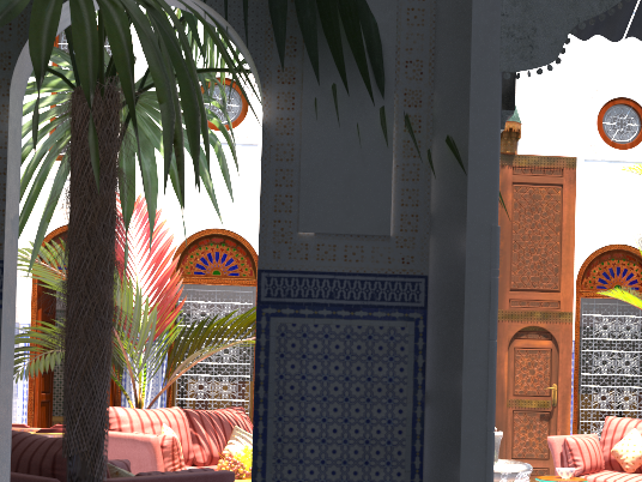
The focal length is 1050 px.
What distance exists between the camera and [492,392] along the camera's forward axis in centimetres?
261

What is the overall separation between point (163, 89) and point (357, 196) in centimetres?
69

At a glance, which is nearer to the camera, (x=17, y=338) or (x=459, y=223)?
(x=459, y=223)

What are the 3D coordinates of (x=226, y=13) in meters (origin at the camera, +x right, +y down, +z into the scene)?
(-0.25, -0.60, 2.87)

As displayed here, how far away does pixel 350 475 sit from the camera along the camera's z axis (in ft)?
9.33

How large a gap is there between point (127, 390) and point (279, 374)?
4.73m

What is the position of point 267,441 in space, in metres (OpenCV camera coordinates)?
(-0.15, 0.55, 2.84)

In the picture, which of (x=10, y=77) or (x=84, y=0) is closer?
(x=84, y=0)

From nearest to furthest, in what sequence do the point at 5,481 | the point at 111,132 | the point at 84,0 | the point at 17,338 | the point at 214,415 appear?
the point at 84,0 → the point at 5,481 → the point at 111,132 → the point at 214,415 → the point at 17,338

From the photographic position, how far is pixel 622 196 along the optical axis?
7.75 m

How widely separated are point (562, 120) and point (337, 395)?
5385mm

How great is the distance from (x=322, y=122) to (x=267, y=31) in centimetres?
29

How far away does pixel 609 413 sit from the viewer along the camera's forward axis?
9622 mm

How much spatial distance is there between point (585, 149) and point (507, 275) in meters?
1.11

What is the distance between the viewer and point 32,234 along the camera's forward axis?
7469mm

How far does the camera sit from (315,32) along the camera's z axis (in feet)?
9.44

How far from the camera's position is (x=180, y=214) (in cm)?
754

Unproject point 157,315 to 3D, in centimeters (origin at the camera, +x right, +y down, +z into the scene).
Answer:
(-102, 47, 655)

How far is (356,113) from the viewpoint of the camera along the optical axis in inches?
117

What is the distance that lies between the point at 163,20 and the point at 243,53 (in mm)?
349

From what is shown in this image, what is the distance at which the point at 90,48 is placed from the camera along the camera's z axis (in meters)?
2.41

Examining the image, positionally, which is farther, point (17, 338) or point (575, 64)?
point (575, 64)

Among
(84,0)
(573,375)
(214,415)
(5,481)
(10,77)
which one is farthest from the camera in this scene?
(573,375)
